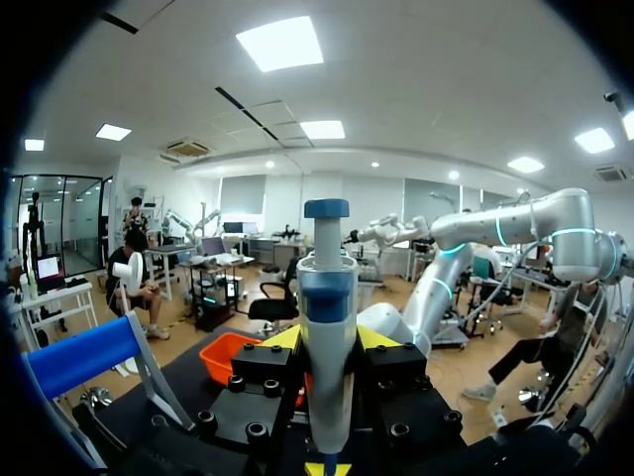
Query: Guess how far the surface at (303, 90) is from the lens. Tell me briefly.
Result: 1.78 m or so.
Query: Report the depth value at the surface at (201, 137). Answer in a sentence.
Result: It's about 2.72 m away.
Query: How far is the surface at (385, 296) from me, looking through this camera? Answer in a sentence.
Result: Its depth is about 3.55 m.
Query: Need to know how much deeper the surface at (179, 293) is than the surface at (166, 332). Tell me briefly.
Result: 1.11 m farther.
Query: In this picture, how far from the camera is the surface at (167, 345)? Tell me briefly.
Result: Around 1.45 m.
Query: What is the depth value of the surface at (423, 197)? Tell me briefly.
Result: Estimated at 4.82 m.
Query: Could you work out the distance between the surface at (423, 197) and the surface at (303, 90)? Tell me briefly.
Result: ~4.08 m
